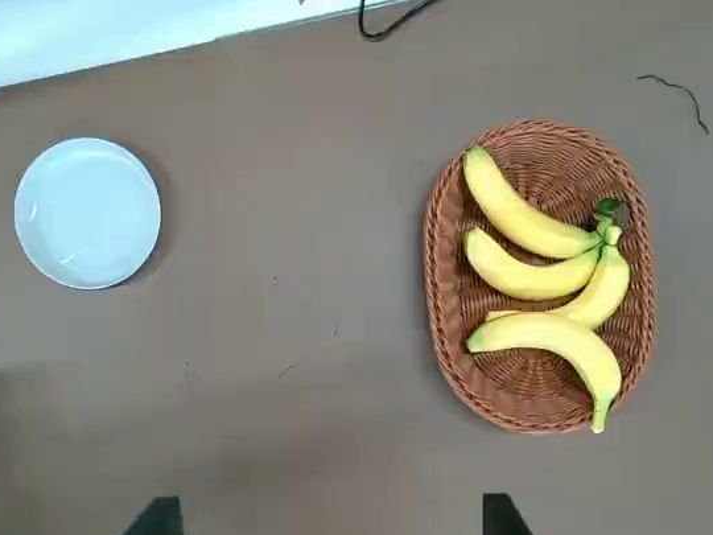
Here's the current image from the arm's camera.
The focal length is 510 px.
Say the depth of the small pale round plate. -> 64.5 cm
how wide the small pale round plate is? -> 18.8 cm
